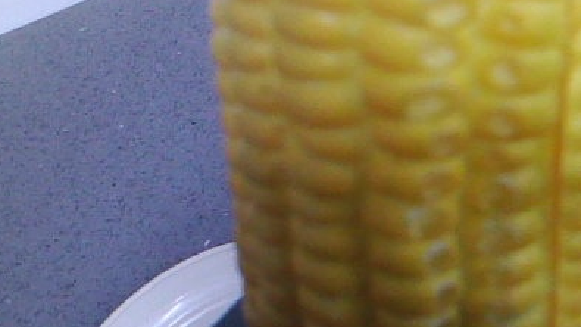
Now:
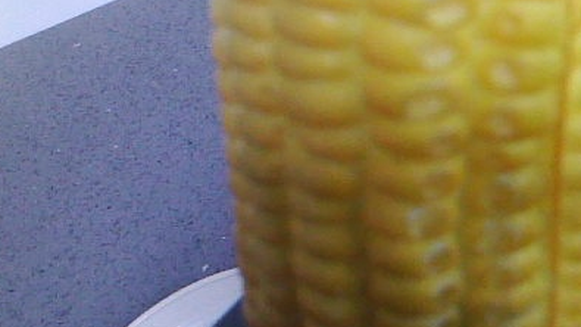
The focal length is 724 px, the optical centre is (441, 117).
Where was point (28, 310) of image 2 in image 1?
[34, 282]
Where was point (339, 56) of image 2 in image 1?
moved
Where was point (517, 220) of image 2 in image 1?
moved
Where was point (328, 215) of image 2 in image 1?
moved
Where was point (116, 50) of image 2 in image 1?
[121, 34]
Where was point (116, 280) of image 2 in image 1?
[121, 254]
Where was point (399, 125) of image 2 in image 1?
moved
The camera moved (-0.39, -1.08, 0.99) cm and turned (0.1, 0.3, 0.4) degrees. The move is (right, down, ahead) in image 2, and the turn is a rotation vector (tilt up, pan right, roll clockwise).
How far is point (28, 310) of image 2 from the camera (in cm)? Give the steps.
In image 1: (34, 282)
Lens distortion: small
With the camera's turn undone = (34, 282) rotated by (-0.1, -0.3, -0.4) degrees = (30, 287)
Parallax in y = 287 - 310 = -23 px
Pixels from centre = 287 - 117 = 170 px
Depth = (focal length * move down - pixels from centre * move ahead) / parallax = (724 * (-1.08) - 170 * 0.99) / (-23) = (-781.92 - 168.3) / (-23) = -950.22 / (-23) = 41.3 cm
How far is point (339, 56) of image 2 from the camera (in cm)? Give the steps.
In image 1: it moved, so can't triangulate
Depth by eye ≈ 6.8 cm
